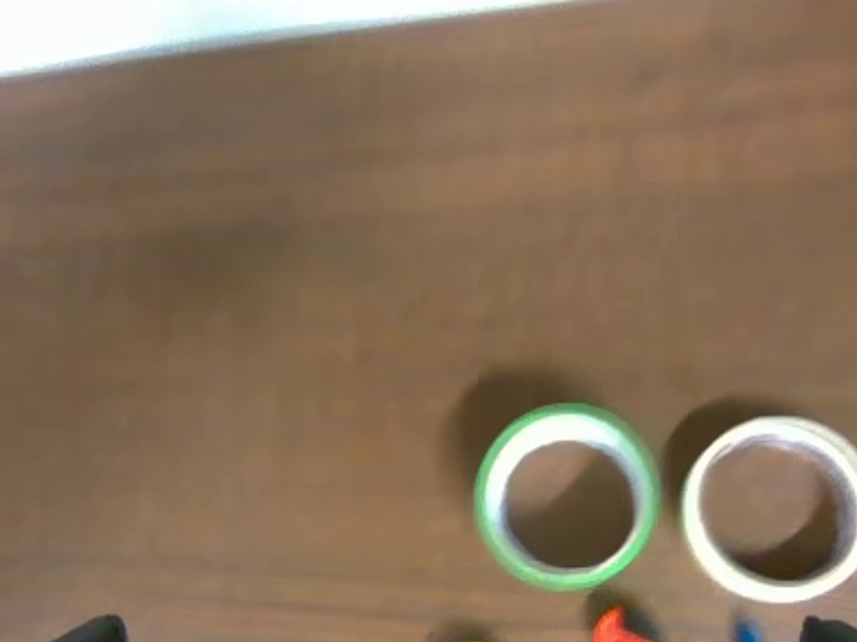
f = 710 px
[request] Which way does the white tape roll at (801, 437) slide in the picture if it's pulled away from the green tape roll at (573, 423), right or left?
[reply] right
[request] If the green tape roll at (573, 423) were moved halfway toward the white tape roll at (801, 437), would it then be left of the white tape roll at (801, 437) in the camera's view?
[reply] yes
